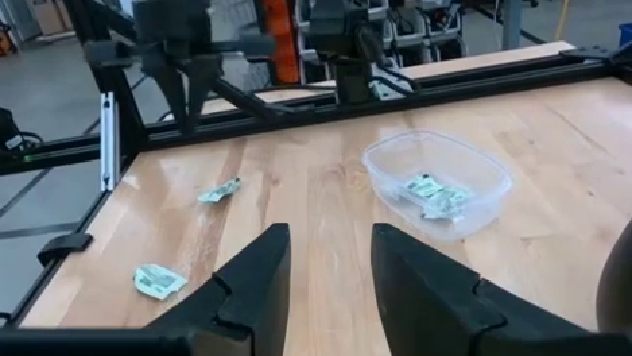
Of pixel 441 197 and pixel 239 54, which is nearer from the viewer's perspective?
pixel 239 54

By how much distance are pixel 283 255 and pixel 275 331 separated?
0.047 feet

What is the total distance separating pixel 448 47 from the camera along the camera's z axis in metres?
2.183

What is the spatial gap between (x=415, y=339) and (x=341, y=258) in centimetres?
33.4

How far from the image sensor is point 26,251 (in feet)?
6.346

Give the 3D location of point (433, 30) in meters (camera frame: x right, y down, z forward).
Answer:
(0.570, -0.721, 2.145)

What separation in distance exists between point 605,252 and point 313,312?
0.242 metres

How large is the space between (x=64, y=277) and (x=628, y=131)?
64.5 centimetres

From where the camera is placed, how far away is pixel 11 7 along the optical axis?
4626 millimetres

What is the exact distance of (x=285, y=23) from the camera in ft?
7.515

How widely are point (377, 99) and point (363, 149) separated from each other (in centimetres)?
11.7

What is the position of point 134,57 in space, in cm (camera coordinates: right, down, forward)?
(-17.4, -11.5, 40.3)

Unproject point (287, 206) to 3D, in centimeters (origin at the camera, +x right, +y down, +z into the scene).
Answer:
(-3.3, 3.2, 49.4)

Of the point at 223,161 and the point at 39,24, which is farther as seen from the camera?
the point at 39,24

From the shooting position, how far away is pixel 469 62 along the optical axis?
0.741 m

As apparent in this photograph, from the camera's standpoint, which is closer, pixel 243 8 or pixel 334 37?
pixel 334 37

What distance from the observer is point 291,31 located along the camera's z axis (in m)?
2.288

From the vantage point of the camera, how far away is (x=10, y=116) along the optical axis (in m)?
0.678

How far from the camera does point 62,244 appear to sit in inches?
18.96

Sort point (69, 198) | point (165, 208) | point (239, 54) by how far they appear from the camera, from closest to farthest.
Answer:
point (239, 54) → point (165, 208) → point (69, 198)

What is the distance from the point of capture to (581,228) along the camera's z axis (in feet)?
1.302

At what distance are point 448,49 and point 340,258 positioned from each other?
201.6 cm

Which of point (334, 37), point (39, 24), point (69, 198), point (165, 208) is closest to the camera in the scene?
point (165, 208)
